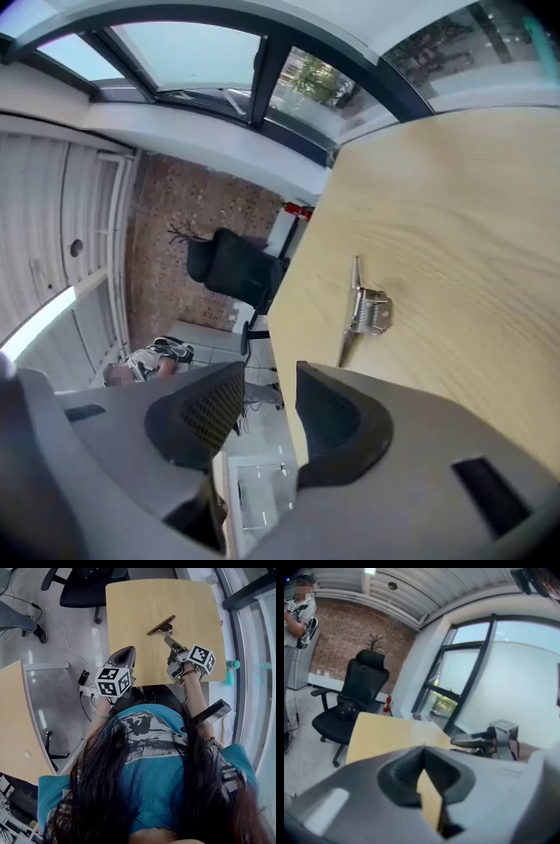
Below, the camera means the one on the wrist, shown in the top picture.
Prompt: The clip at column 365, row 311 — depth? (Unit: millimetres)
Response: 201 millimetres

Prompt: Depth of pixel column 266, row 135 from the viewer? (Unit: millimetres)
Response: 1022 millimetres

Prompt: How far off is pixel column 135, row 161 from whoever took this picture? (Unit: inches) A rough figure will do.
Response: 59 inches

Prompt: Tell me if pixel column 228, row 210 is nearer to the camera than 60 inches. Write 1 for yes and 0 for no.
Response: 0

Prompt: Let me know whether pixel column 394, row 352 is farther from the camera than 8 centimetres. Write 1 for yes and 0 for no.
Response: 1

